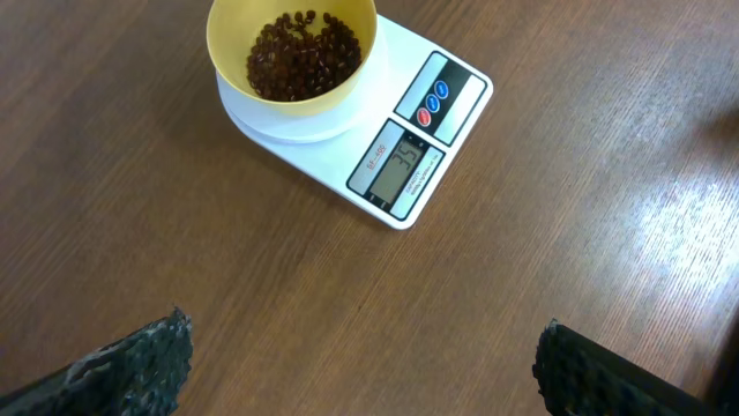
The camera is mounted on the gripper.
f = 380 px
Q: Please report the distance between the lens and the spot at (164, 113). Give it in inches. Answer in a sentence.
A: The spot at (164, 113) sits 13.5 inches from the camera.
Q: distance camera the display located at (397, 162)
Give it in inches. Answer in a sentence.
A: Judging by eye, the display located at (397, 162) is 12.0 inches from the camera.
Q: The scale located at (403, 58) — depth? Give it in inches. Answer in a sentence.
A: From where the picture was taken, the scale located at (403, 58) is about 12.5 inches away.
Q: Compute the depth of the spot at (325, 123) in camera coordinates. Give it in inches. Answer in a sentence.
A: Looking through the camera, the spot at (325, 123) is about 11.6 inches away.
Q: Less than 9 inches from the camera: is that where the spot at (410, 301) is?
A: No.
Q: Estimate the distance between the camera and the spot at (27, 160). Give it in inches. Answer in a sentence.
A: Measured from the camera, the spot at (27, 160) is 13.4 inches away.
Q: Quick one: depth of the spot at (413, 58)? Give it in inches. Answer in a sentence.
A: In camera coordinates, the spot at (413, 58) has a depth of 12.5 inches.
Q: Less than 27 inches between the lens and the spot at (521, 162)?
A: Yes.
